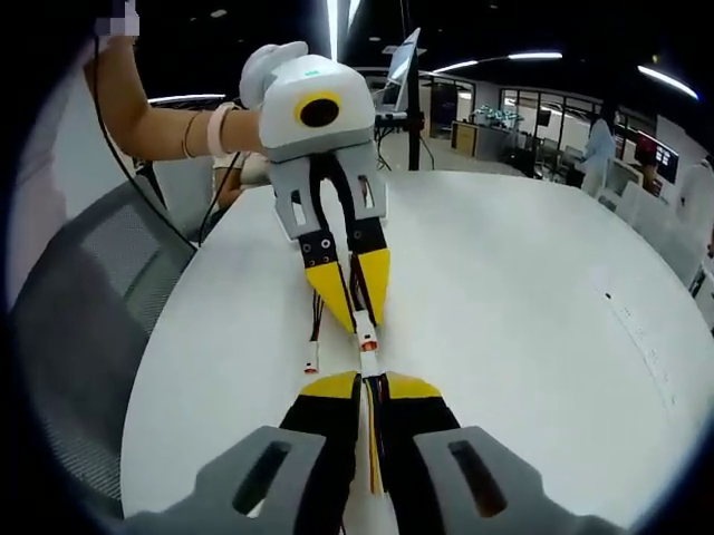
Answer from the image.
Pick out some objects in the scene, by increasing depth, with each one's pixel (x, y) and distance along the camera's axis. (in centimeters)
1. gray mesh chair: [548, 152]; 320.7 cm
2. wooden cabinet: [464, 135]; 382.4 cm

